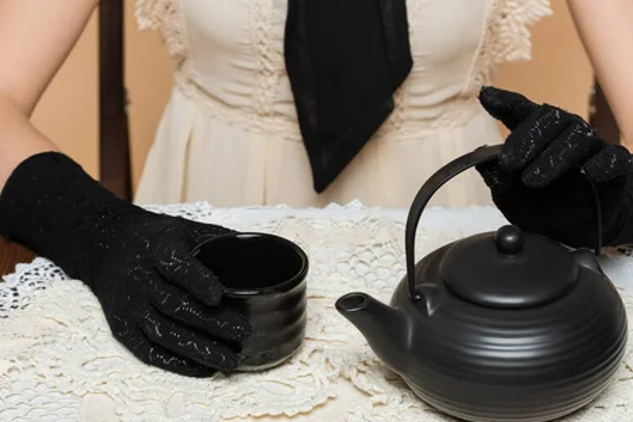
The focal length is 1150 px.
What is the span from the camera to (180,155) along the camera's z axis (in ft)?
5.20

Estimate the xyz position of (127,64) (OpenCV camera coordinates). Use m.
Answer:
(-0.42, -0.33, 2.59)

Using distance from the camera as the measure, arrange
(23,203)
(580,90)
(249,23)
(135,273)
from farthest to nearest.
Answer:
(580,90)
(249,23)
(23,203)
(135,273)

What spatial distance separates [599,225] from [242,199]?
739mm

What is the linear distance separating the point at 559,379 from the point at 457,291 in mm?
91

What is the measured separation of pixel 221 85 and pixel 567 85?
121 cm

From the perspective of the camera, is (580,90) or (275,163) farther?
(580,90)

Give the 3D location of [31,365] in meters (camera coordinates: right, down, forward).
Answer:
(-0.22, 0.12, 0.91)

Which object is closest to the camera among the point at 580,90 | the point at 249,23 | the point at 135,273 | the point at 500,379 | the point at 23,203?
the point at 500,379

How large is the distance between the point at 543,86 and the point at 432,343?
1.77 metres

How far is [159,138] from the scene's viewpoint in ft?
5.40

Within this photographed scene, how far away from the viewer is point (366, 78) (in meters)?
1.40

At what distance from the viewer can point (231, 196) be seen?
1.58m

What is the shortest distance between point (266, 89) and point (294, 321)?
0.64 meters

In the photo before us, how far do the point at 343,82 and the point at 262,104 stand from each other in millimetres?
141

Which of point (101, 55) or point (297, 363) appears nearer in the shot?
point (297, 363)

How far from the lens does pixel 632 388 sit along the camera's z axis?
2.85ft

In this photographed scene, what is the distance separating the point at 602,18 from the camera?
1.36 metres

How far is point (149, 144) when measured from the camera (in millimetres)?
2584

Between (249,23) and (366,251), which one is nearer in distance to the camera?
(366,251)

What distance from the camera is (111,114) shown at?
1668 mm

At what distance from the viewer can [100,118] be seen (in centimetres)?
167

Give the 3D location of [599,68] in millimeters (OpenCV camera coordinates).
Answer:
(341, -172, 1378)
